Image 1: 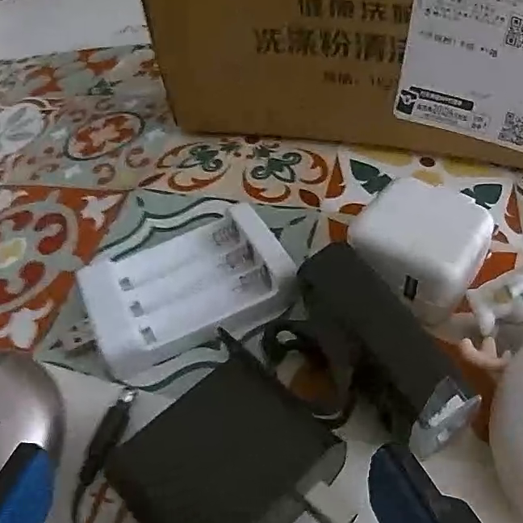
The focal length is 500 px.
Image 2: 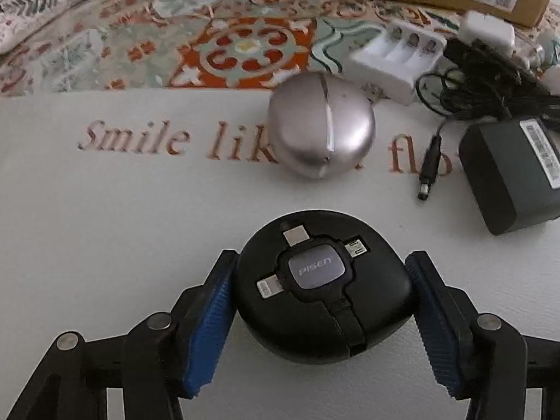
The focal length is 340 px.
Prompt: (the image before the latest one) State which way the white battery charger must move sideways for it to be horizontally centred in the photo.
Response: right

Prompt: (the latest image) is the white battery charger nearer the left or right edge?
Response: right

